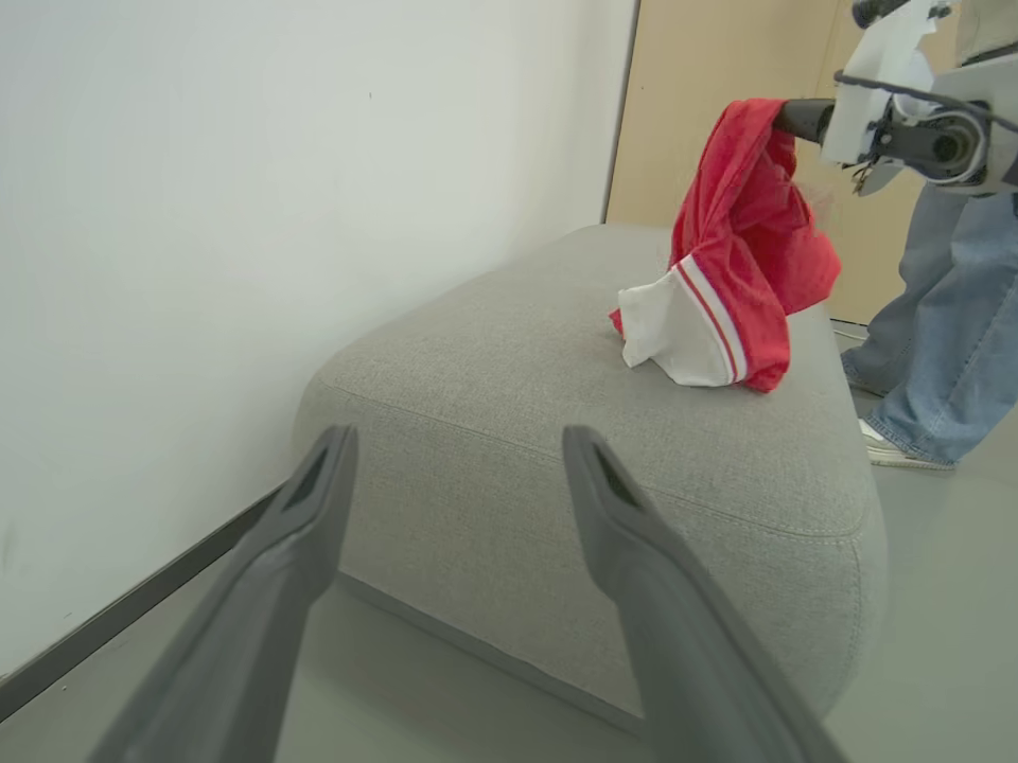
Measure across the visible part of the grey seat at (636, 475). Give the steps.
Actual span ≈ 53.9 cm
Endpoints: (363, 339), (884, 599)
Span in the image = √((884 − 363)² + (599 − 339)²) = 582 px
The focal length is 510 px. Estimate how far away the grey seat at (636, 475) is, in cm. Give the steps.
Depth = focal length × actual span / span in the image = 510 × 53.9 / 582 = 47.2 cm
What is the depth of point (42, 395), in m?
0.512
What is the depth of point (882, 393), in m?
1.201
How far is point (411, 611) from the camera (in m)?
0.594
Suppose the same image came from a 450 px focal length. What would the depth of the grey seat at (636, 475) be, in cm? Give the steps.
Depth = focal length × actual span / span in the image = 450 × 53.9 / 582 = 41.7 cm
